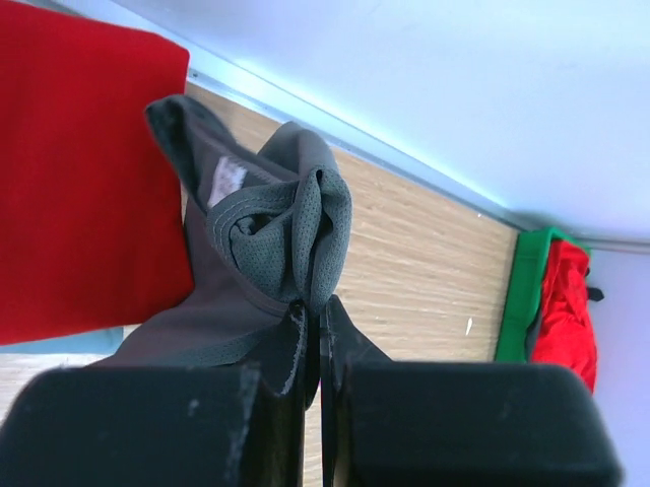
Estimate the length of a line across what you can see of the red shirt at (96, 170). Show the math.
Physical size ≈ 18.9 cm
Opposite edges: (96, 22), (96, 329)
Apparent size = 329 - 22 = 307 px
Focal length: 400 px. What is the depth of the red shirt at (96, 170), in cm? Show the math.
Depth = focal length · physical size / apparent size = 400 · 18.9 / 307 = 24.6 cm
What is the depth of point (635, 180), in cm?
46.9
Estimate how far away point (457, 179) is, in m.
0.621
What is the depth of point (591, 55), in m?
0.258
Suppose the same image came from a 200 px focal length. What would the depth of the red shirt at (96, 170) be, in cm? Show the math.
Depth = focal length · physical size / apparent size = 200 · 18.9 / 307 = 12.3 cm
